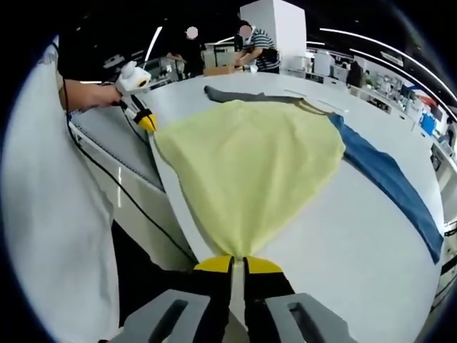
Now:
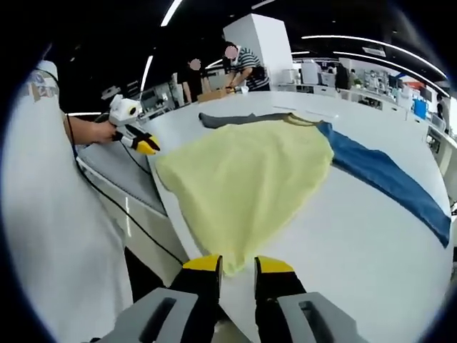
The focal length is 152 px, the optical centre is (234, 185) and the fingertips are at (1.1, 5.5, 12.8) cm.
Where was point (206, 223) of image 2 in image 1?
[209, 204]
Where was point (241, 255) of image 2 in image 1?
[249, 244]
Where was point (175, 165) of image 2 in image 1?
[176, 136]
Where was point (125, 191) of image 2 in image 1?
[119, 161]
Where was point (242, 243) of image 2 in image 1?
[250, 231]
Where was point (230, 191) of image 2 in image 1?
[238, 171]
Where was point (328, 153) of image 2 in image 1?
[340, 147]
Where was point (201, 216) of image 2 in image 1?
[204, 196]
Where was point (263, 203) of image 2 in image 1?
[274, 188]
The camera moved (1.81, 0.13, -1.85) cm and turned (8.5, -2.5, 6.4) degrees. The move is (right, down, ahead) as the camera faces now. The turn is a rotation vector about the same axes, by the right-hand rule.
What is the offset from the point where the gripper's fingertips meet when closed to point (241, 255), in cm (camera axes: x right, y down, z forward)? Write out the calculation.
Match in image 1: (249, 244)
Lens distortion: small
Corrected for the turn = (249, 244) rotated by (-8.5, 2.5, -6.4) degrees = (265, 270)
Shift in x = 265 − 241 = 24 px
Pixels from centre = 265 − 234 = 31 px
Depth = (focal length × move right − pixels from centre × move ahead) ÷ shift = (152 × 1.81 − 31 × (-1.85)) ÷ 24 = (275.12 − (-57.35)) ÷ 24 = 332.47 ÷ 24 = 13.9 cm
Right of the camera ≈ 0.7 cm
Down from the camera ≈ 7.0 cm
Offset = (right, down, depth) − fingertips = (0.7, 7.0, 13.9) − (1.1, 5.5, 12.8) = (-0.4, 1.5, 1.1) cm
Between the fingers? maybe
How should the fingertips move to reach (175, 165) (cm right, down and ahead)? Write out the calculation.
Match in image 1: (176, 136)
Lens distortion: small
Corrected for the turn = (176, 136) rotated by (-8.5, 2.5, -6.4) degrees = (182, 166)
Shift in x = 182 − 175 = 7 px, too small to triangulate
Depth by eye ≈ 32.6 cm
Right of the camera ≈ -13.5 cm
Down from the camera ≈ -4.6 cm
Offset = (right, down, depth) − fingertips = (-13.5, -4.6, 32.6) − (1.1, 5.5, 12.8) = (-14.6, -10.1, 19.8) cm
Between the fingers? no
